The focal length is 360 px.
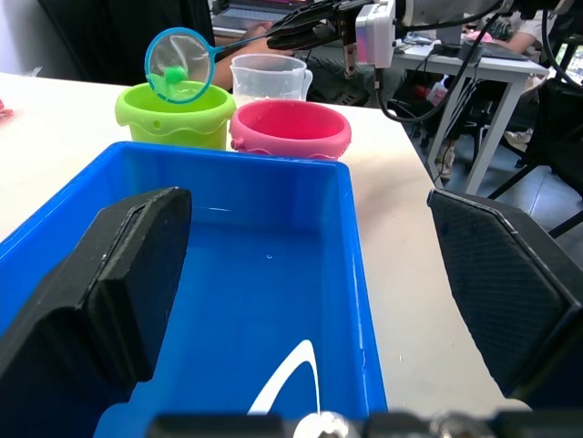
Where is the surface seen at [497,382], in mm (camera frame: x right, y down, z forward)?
(42, 33, 70)

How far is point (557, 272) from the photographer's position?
5.9cm

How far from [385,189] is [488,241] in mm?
367

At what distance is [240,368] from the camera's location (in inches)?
8.21

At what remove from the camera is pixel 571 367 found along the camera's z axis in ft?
0.186

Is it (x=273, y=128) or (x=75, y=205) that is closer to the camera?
(x=75, y=205)

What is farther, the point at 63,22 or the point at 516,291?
the point at 63,22

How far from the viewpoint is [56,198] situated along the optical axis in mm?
224

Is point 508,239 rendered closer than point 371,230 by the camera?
Yes

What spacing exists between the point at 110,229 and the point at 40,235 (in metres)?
0.179

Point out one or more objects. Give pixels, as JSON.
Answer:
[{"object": "cup", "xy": [268, 77]}]

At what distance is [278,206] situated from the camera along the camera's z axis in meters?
0.308

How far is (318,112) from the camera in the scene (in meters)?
0.348

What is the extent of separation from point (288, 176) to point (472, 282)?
0.225 metres

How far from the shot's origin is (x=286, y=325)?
0.780 ft

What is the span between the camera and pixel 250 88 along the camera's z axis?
39.5 centimetres

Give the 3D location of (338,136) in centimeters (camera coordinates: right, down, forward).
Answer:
(4.2, -7.2, 30.9)

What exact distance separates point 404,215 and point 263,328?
8.73 inches
